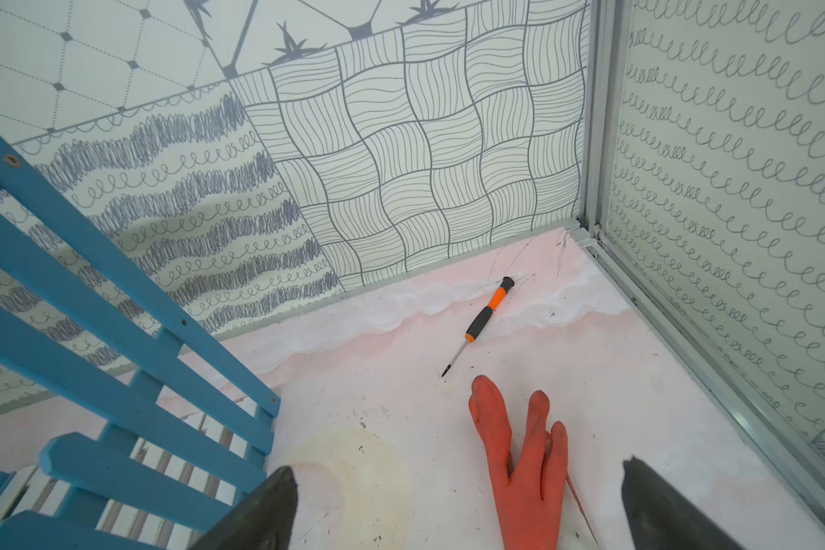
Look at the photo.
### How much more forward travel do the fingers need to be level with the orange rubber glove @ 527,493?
About 94 mm.

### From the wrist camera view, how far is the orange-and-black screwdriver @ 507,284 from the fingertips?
About 330 mm.

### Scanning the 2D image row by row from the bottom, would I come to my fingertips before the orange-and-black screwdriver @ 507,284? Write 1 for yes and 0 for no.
1.

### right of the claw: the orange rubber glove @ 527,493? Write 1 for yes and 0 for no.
1

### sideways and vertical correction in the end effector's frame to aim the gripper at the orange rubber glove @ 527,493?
Right: 51 mm, down: 141 mm.

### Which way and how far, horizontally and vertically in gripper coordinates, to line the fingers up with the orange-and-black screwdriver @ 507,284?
Right: 62 mm, down: 88 mm.

